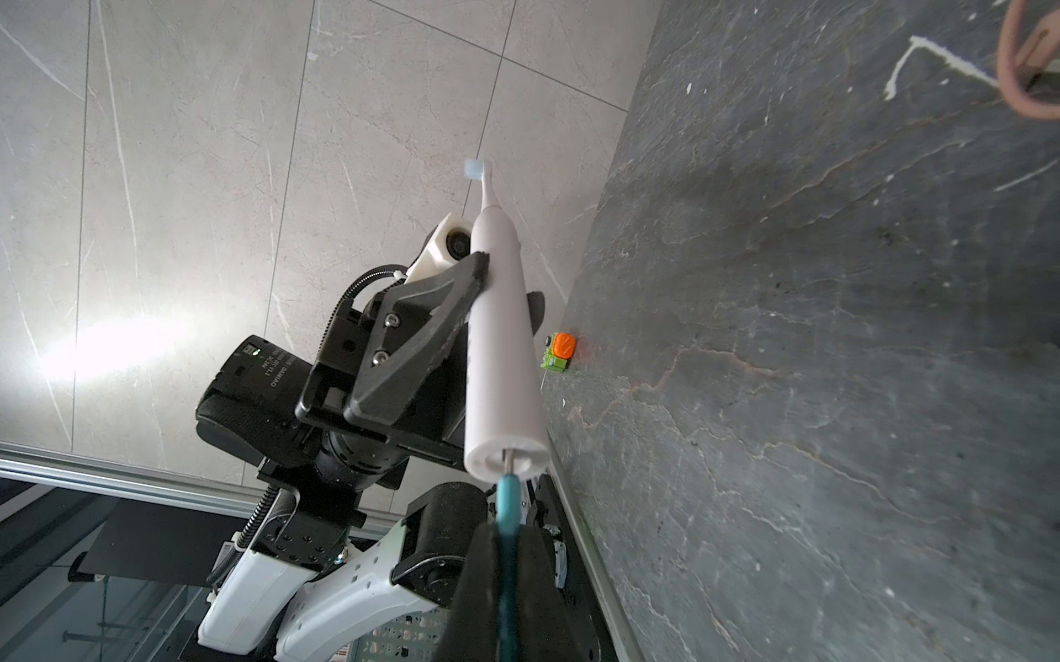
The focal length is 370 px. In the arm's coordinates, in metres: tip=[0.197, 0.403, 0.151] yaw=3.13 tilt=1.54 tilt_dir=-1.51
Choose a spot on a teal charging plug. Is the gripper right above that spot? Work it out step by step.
Teal charging plug: pixel (508, 498)
Spot straight below the gripper: (923, 637)
Gap right in the image ≈ 0.013 m (measured in the arm's xy plane; from this camera angle, the point appears left of the landing spot)
Gap up in the image ≈ 0.002 m
Image right, in the arm's axes = (cos(yaw), sin(yaw)) = (cos(3.13), sin(3.13)) = (-1.000, 0.012)
Image up, in the arm's axes = (-sin(yaw), cos(yaw)) = (-0.012, -1.000)
Move = gap right × image right + gap up × image up = 0.013 × (-1.000, 0.012) + 0.002 × (-0.012, -1.000) = (-0.013, -0.002) m
New position = tip + move = (0.197, 0.403) + (-0.013, -0.002) = (0.184, 0.401) m
Distance to move = √((-0.013)² + (-0.002)²) = 0.013 m
Lined up (within 0.02 m)? 0.013 < 0.02, so yes
